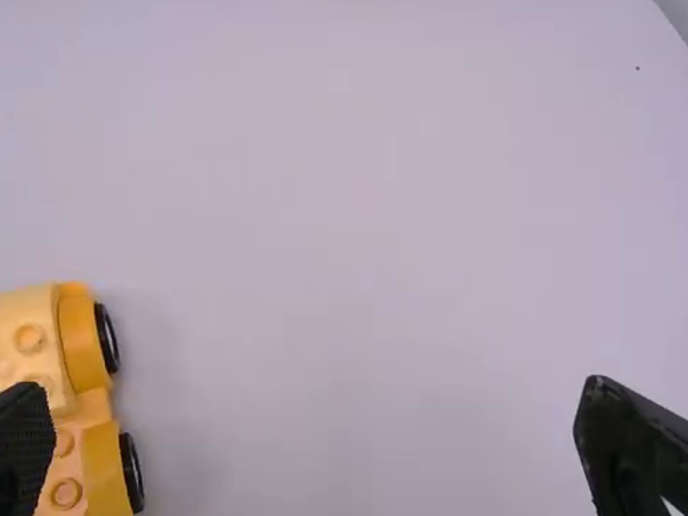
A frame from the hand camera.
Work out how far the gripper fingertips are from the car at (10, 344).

It measures 12.2 cm.

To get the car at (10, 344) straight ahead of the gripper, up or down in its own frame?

It's down.

